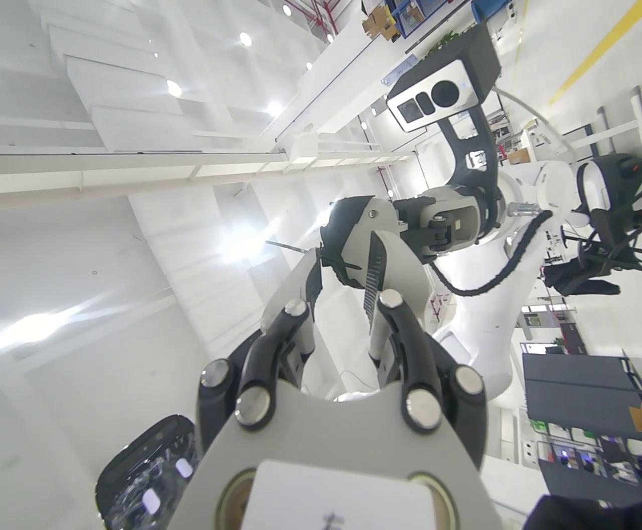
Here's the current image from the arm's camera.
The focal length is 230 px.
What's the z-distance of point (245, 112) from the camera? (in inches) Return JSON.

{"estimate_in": 188.4}

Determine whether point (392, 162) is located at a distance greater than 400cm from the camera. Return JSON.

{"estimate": true}

